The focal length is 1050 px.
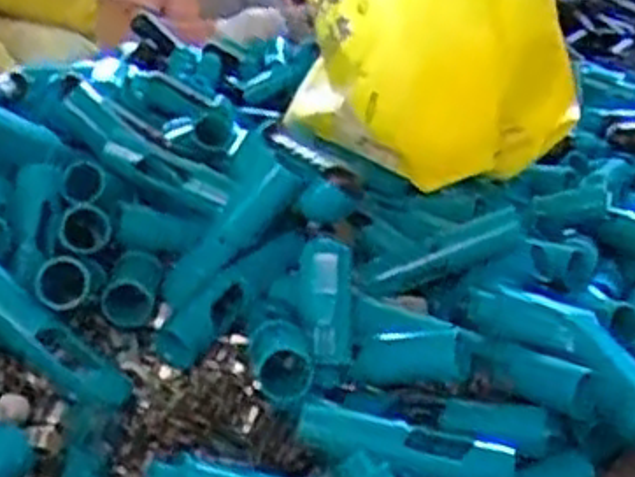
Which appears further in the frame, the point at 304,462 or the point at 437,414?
the point at 437,414

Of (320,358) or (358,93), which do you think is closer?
(320,358)

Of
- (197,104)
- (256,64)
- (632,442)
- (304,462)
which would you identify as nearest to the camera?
(304,462)

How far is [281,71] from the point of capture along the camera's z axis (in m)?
1.522

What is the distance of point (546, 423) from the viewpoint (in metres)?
0.623

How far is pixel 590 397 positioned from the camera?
612 millimetres

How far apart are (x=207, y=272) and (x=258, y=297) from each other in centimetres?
4.6

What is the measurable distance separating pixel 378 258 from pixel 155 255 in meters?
0.156

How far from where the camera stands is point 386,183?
2.724 feet

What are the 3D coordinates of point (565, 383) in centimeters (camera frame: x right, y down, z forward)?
(14.5, 8.5, 61.2)

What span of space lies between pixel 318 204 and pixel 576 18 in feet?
3.904

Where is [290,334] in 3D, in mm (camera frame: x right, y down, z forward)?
(-15, 55, 616)

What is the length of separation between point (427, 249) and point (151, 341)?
0.202 metres

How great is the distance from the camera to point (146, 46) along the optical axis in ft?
5.183

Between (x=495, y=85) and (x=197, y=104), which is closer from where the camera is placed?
(x=495, y=85)

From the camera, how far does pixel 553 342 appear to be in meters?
0.636

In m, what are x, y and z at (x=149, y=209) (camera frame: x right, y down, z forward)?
(-0.110, -0.020, 0.709)

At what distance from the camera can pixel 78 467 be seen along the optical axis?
0.576m

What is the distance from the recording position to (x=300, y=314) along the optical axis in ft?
2.068

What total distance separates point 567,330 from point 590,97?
73.1 centimetres

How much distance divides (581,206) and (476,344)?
0.252 meters

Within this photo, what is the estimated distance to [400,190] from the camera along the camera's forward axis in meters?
0.823

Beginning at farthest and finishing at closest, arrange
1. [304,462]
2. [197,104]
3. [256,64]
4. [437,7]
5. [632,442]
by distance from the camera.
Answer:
1. [256,64]
2. [197,104]
3. [437,7]
4. [632,442]
5. [304,462]
